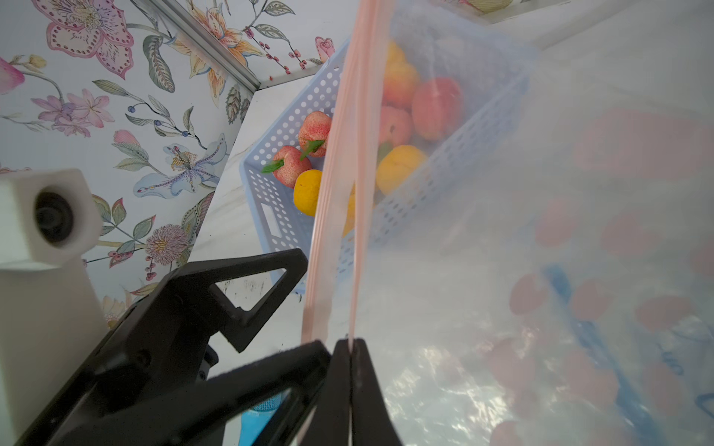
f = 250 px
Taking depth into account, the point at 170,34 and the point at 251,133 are 25.3 centimetres apart.
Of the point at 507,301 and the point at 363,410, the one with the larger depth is the point at 507,301.
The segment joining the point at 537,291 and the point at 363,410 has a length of 23.9 centimetres.
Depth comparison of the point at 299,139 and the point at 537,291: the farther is the point at 299,139.
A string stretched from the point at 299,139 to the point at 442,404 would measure 36.8 centimetres.
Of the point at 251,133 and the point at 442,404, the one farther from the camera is the point at 251,133.
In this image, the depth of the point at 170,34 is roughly 54.9 centimetres.
